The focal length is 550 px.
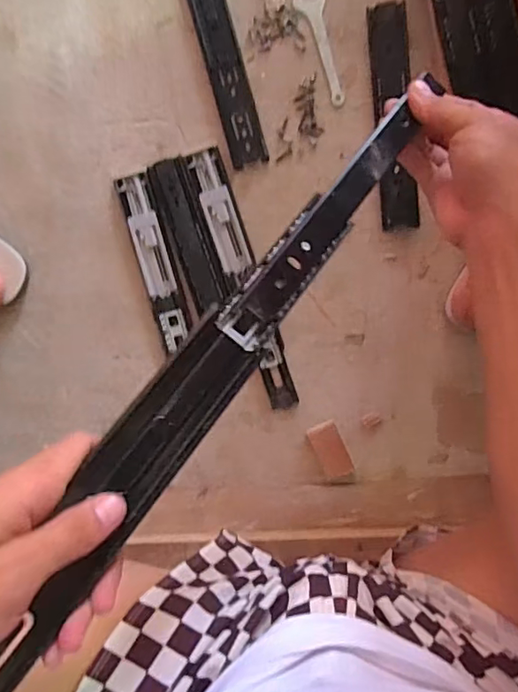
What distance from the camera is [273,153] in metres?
0.663

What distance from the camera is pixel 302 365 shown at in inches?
26.91

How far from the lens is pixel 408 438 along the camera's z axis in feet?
2.221

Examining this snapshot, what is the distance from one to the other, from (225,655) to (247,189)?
0.494 m

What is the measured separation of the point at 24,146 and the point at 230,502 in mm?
496

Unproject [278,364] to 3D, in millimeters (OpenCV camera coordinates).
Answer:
(27, 24, 686)

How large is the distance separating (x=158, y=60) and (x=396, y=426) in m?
0.527

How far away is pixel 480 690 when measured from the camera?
1.132ft

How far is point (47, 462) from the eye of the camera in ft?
0.938

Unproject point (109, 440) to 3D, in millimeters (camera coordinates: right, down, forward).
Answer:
(-79, 51, 301)

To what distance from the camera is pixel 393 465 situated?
683mm

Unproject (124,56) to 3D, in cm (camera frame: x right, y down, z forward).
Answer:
(-15.7, -34.4, 67.9)

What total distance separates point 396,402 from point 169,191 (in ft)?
1.243

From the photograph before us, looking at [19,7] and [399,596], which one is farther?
[19,7]

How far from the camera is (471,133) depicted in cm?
35.3

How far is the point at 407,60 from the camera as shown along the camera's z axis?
24.79 inches

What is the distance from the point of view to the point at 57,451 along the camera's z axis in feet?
0.957

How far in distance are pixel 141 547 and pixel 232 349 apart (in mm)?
308

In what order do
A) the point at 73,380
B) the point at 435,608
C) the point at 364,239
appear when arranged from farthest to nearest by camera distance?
1. the point at 73,380
2. the point at 364,239
3. the point at 435,608

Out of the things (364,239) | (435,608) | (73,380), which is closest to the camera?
(435,608)

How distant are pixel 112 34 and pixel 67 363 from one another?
400 mm

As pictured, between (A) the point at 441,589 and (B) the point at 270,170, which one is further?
(B) the point at 270,170

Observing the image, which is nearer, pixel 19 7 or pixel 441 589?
pixel 441 589
